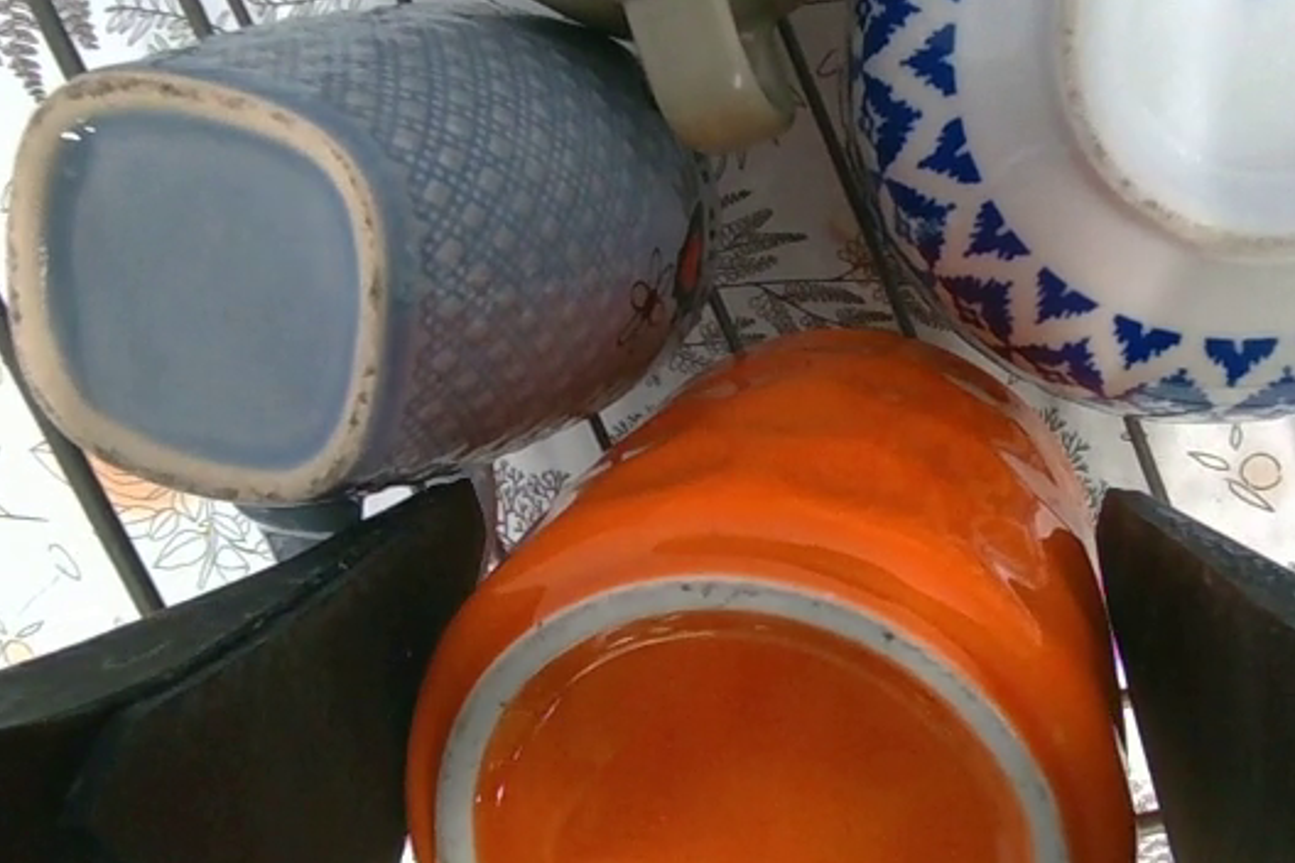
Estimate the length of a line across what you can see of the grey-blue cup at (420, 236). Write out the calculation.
True size ≈ 8.7 cm
Opposite edges: (12, 318), (705, 179)
Size in the image = √((705 - 12)² + (318 - 179)²) = 707 px
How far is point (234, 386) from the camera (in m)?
0.103
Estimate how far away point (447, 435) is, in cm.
11.3
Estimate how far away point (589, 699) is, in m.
0.102
